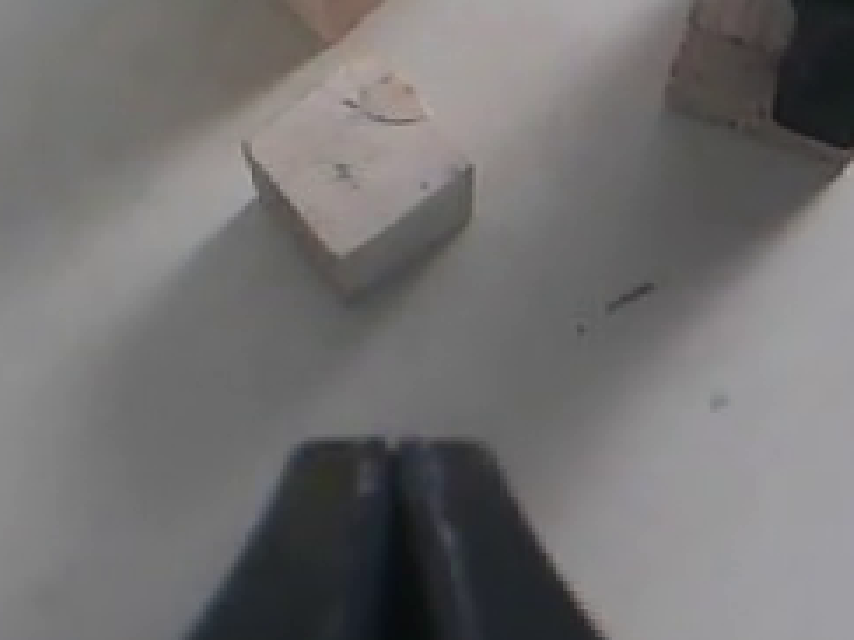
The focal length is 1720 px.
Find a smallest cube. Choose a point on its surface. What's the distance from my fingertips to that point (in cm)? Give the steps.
Where the fingertips would meet: at (413, 569), depth ≈ 12.0 cm
Smallest cube: at (362, 173), depth ≈ 39.8 cm
Forward = object depth − fingertip depth = 39.8 − 12.0 = 27.8 cm
Right of the fingertips ≈ -0.8 cm
Down from the fingertips ≈ -1.7 cm
Straight-line distance = √(forward² + right² + down²) = √(27.8² + (-0.8)² + (-1.7)²) = 27.9 cm
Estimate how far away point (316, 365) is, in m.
0.420
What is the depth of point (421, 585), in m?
0.095
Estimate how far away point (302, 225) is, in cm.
40.2
